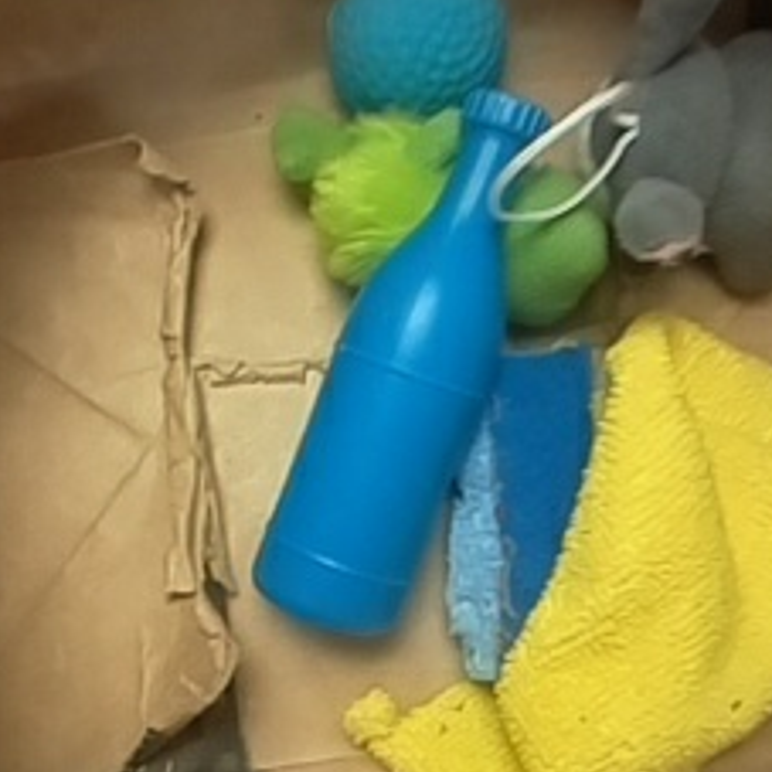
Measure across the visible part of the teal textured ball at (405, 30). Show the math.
Real size ≈ 3.9 cm
Edge pixels: (328, 30), (505, 30)
Size in the image = 505 − 328 = 177 px
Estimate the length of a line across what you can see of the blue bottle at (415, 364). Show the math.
Real size ≈ 10.9 cm
Edge pixels: (318, 623), (515, 101)
Size in the image = √((515 − 318)² + (623 − 101)²) = 558 px
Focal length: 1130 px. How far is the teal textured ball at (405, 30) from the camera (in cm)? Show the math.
Distance = focal length × real size / size in the image = 1130 × 3.9 / 177 = 24.9 cm
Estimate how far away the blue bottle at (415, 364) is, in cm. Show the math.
Distance = focal length × real size / size in the image = 1130 × 10.9 / 558 = 22.1 cm
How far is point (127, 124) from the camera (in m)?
0.28
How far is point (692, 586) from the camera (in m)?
0.22
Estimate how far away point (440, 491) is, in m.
0.23
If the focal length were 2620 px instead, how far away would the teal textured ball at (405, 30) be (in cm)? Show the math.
Distance = focal length × real size / size in the image = 2620 × 3.9 / 177 = 57.7 cm
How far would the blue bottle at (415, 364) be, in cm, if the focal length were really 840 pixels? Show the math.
Distance = focal length × real size / size in the image = 840 × 10.9 / 558 = 16.4 cm
